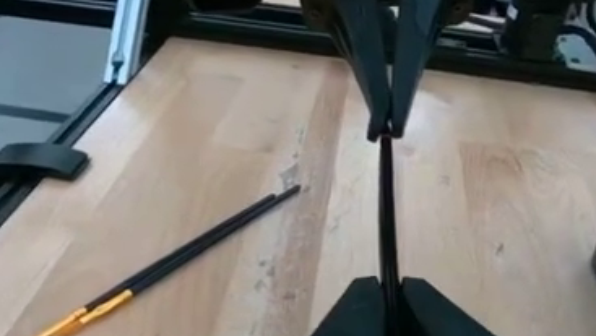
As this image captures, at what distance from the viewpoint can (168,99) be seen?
442 mm

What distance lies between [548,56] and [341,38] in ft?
1.239

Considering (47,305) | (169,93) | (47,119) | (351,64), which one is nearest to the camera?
(351,64)

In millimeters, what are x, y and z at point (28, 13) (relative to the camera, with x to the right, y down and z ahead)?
(-273, -156, 566)

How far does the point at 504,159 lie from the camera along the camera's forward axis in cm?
39.5

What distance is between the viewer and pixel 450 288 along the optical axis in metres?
0.287

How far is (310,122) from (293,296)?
180 millimetres

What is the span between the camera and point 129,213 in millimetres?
325

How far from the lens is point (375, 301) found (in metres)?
0.088

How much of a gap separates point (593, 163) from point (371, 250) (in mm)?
219

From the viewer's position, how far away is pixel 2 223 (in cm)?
31.5

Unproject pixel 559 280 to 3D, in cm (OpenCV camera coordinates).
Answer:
(15.6, 6.7, 29.5)

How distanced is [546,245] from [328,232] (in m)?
0.139

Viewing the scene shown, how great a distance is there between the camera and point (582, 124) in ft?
1.473

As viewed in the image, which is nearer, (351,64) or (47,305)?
(351,64)

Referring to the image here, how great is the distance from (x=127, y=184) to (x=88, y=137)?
67mm

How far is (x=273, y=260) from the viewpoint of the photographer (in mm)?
299

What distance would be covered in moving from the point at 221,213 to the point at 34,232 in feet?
0.347

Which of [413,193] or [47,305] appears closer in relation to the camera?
[47,305]

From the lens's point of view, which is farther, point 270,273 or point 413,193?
point 413,193

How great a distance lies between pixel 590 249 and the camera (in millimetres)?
317

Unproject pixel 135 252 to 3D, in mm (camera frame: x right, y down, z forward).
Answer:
(-91, 48, 299)

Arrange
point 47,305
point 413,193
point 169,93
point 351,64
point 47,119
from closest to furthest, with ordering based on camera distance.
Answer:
1. point 351,64
2. point 47,305
3. point 413,193
4. point 169,93
5. point 47,119
